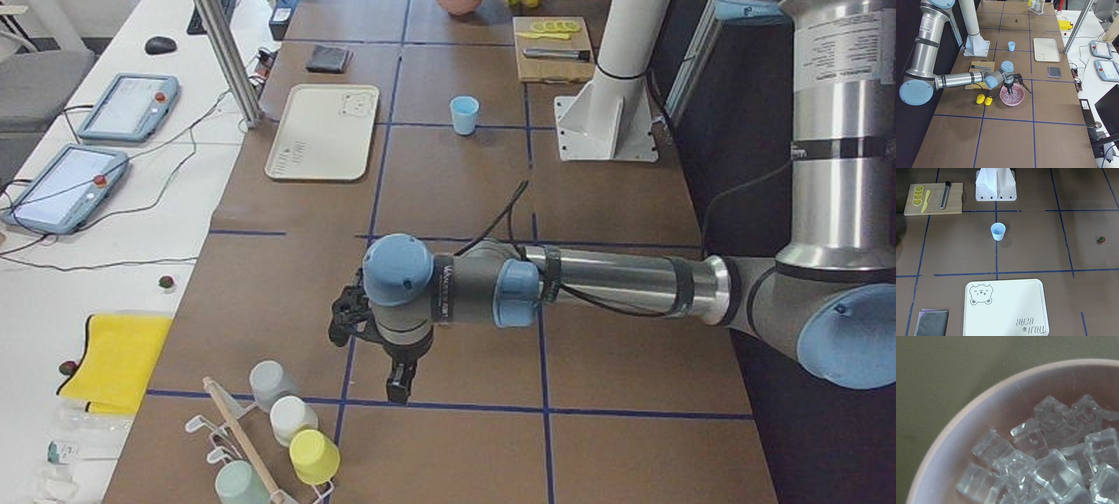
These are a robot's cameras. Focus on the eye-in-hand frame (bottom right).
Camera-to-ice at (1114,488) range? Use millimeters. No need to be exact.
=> 180 mm
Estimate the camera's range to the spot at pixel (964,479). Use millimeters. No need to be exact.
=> 206 mm
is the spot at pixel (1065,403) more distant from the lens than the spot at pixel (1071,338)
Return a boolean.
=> false
